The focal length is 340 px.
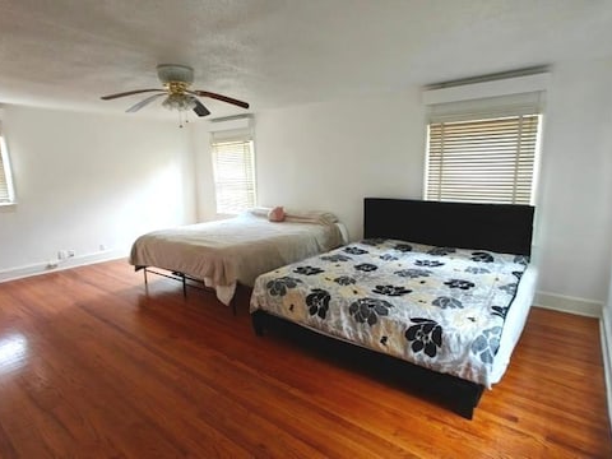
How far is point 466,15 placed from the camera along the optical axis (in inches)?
77.5

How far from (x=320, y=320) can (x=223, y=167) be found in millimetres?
4342

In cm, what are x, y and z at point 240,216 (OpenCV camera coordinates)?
(-102, -21, 536)

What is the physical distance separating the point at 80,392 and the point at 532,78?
4.33 metres

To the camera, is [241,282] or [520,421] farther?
[241,282]

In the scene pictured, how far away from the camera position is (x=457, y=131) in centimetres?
352

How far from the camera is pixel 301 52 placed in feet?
8.51

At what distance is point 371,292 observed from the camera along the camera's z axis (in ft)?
7.79

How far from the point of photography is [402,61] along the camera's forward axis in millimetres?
2824

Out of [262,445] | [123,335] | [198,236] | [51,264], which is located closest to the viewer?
[262,445]

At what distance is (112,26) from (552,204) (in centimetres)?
380

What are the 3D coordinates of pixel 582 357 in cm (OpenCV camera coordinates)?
(205, 95, 241)

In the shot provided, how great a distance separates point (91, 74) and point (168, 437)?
301cm

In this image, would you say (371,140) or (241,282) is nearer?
(241,282)

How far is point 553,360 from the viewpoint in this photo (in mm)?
2403

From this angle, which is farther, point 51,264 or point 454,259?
point 51,264

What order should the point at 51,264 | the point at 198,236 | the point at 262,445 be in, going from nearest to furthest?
1. the point at 262,445
2. the point at 198,236
3. the point at 51,264

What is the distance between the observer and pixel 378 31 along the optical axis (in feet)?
7.20

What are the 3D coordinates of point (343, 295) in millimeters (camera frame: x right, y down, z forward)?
(272, 464, 2376)

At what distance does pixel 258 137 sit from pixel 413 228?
9.71 feet

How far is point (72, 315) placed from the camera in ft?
11.3

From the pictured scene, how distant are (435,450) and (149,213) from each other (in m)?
5.67

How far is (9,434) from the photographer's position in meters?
1.92
